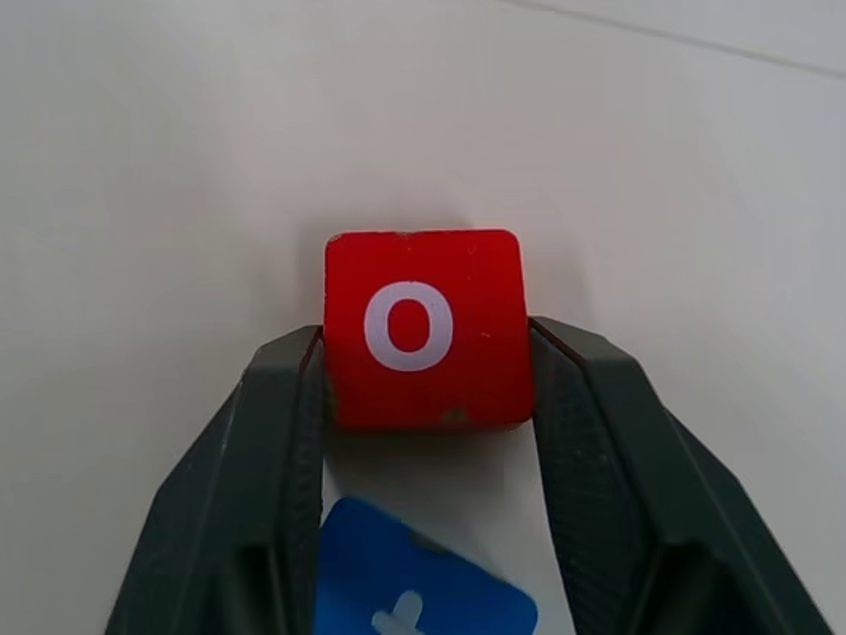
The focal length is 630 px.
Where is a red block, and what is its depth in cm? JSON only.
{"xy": [424, 315], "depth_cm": 9.5}
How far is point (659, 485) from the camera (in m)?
0.06
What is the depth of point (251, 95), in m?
0.12
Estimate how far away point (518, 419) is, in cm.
9.1
